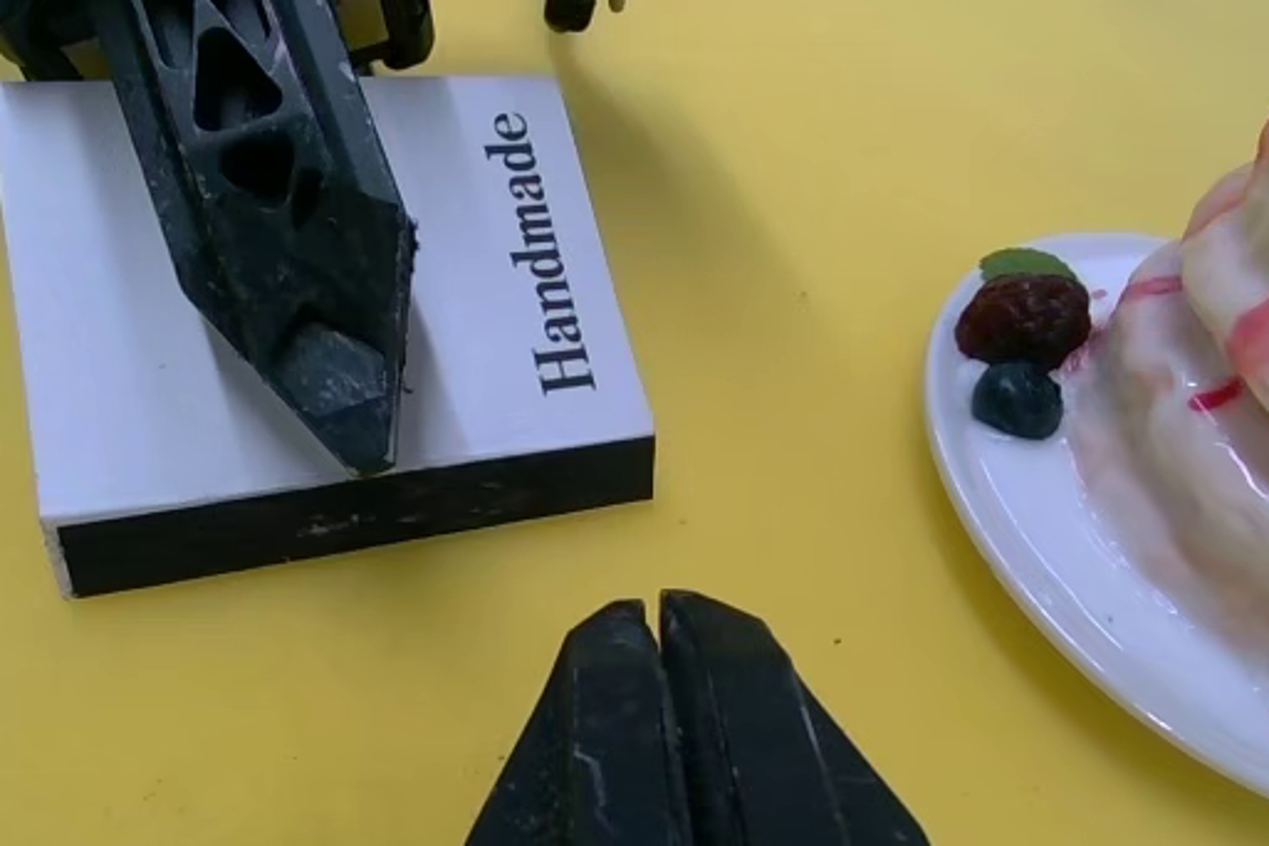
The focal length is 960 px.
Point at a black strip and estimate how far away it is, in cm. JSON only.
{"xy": [312, 523], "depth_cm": 13.0}
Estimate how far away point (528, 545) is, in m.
0.141
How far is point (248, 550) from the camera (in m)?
0.129
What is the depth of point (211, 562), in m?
0.128
